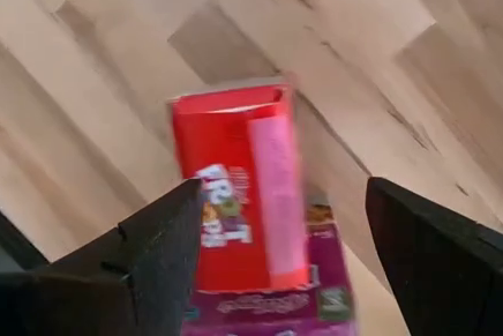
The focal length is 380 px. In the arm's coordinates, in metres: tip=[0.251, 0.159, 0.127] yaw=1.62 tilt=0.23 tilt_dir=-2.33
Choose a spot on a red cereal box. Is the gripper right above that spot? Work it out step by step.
Red cereal box: at (235, 188)
Going straight down, the gripper lands at: (292, 174)
Offset right in the image ~ -0.019 m
Offset up in the image ~ -0.005 m
Image right, in the arm's axes = (cos(yaw), sin(yaw)) = (cos(1.62), sin(1.62)) = (-0.049, 0.999)
Image up, in the arm's axes = (-sin(yaw), cos(yaw)) = (-0.999, -0.049)
Move = offset right * image right + offset up * image up = -0.019 * (-0.049, 0.999) + (-0.005) * (-0.999, -0.049) = (0.006, -0.019) m
Target = tip + move = (0.251, 0.159) + (0.006, -0.019) = (0.257, 0.140) m
Length of the move = sqrt(0.006**2 + (-0.019)**2) = 0.01992 m
Lined up (within 0.02 m)? 0.01992 < 0.02, so yes
